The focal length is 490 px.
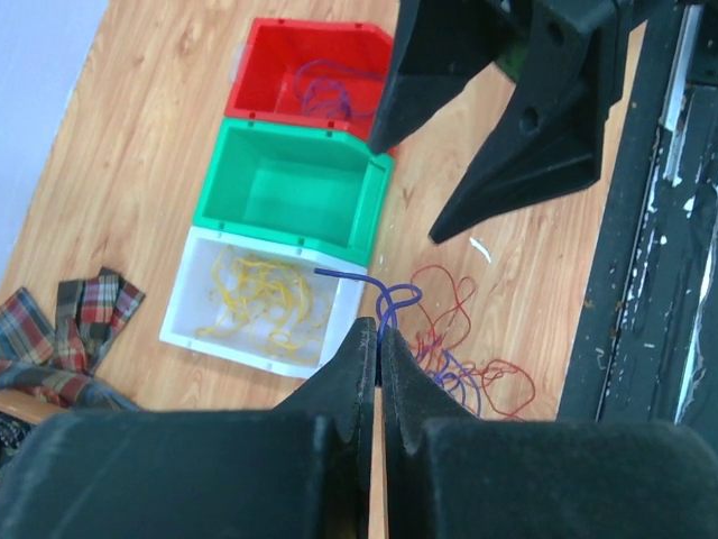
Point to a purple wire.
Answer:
[397, 297]

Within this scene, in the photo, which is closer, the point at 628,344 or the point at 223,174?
the point at 628,344

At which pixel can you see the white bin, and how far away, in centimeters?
(239, 348), 48.5 centimeters

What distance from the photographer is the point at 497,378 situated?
18.81 inches

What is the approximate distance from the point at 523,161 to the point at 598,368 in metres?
0.344

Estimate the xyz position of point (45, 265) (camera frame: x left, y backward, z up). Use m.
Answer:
(0.406, -0.642, 0.005)

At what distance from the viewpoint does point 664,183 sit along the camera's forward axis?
0.473 m

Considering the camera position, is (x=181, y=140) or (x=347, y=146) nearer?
(x=347, y=146)

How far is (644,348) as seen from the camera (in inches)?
17.71

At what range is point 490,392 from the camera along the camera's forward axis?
1.565 ft

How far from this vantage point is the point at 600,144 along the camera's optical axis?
0.186 metres

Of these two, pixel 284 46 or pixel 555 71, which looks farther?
pixel 284 46

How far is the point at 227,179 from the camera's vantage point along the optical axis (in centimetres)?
53.2

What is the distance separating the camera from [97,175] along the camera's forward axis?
0.648 metres

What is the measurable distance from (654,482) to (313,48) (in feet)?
1.929

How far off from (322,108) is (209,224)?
0.200 metres

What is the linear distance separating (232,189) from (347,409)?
49.8cm

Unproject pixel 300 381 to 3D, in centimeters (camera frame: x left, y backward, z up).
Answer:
(6.3, -52.9, -12.2)

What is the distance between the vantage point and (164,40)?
0.664 metres
